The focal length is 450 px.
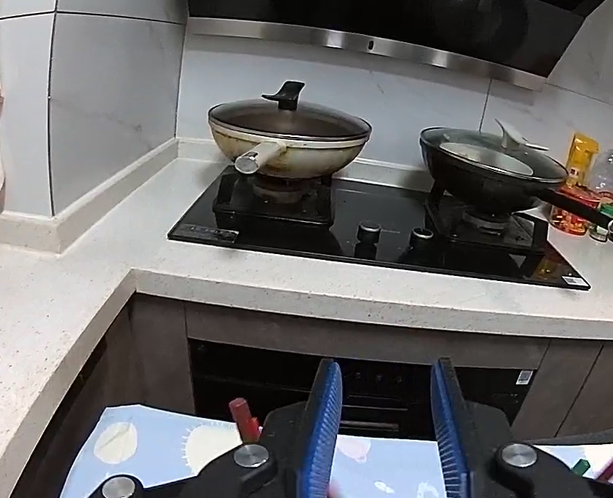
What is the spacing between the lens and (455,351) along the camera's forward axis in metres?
0.667

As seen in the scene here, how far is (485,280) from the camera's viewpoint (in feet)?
2.317

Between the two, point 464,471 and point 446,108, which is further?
point 446,108

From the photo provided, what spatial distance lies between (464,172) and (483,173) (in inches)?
1.56

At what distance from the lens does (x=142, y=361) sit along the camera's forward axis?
708 mm

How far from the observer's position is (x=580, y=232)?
0.987 metres

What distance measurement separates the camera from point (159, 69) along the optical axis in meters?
0.927

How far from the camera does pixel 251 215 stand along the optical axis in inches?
32.01

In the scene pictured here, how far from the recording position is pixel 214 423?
17.24 inches

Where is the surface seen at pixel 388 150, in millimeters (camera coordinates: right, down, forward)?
(206, -254, 1119)

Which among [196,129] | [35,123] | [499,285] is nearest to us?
[35,123]

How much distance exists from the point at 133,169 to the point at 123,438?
0.605 metres

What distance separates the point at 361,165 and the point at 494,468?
1.090 meters

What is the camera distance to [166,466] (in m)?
0.391

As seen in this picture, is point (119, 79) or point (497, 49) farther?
point (497, 49)

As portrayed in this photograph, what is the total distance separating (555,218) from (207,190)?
84.4 centimetres

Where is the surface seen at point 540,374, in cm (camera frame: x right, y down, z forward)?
(40.4, 22.4, 68.7)
